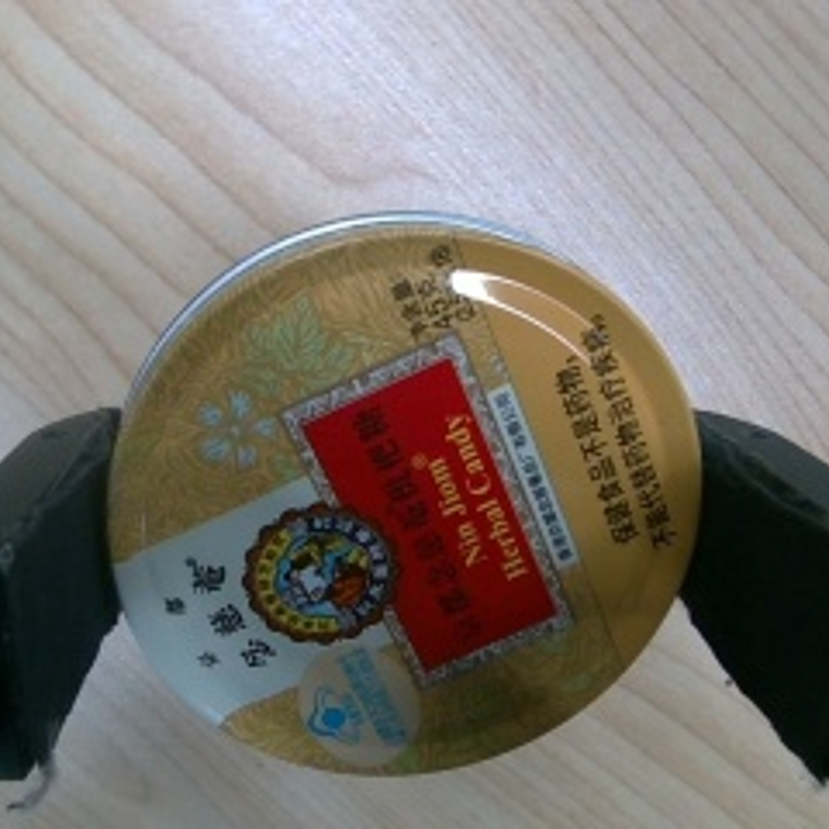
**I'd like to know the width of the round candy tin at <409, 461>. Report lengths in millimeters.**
60 millimeters.

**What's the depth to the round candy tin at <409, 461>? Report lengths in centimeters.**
7.3 centimeters.

